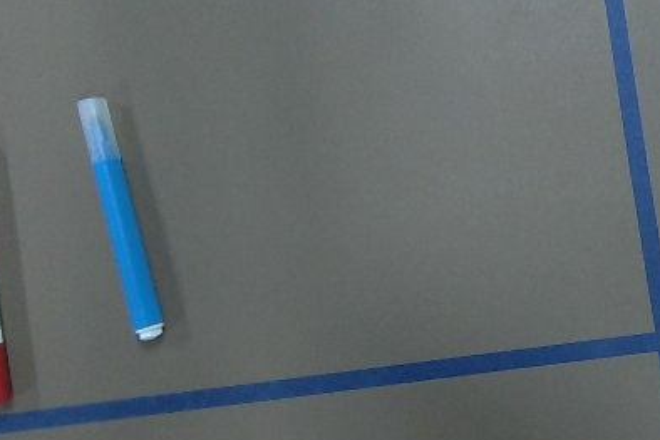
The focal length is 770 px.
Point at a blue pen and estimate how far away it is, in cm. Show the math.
Pixel: (111, 178)
Endpoints: (90, 97), (152, 339)
Span in the image = sqrt((152 - 90)**2 + (339 - 97)**2) = 250 px
True span ~ 13.5 cm
Depth = focal length * true span / span in the image = 770 * 13.5 / 250 = 41.6 cm
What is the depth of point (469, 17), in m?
0.427
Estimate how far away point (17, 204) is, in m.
0.423
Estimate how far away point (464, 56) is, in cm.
42.5
